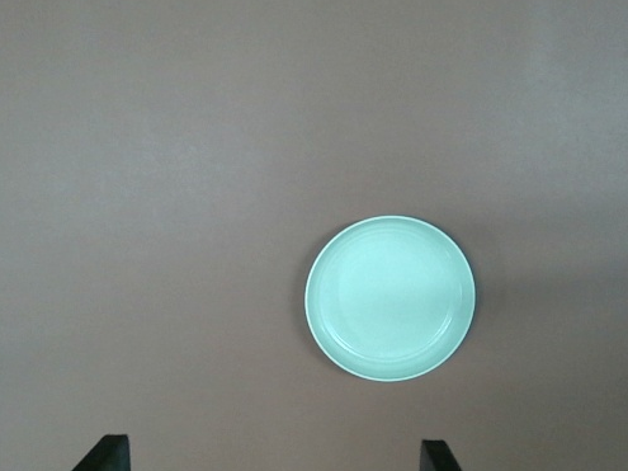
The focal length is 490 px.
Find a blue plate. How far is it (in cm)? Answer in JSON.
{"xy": [392, 285], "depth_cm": 59.4}
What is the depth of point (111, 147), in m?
0.583
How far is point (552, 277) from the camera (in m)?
0.595
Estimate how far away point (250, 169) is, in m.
0.584
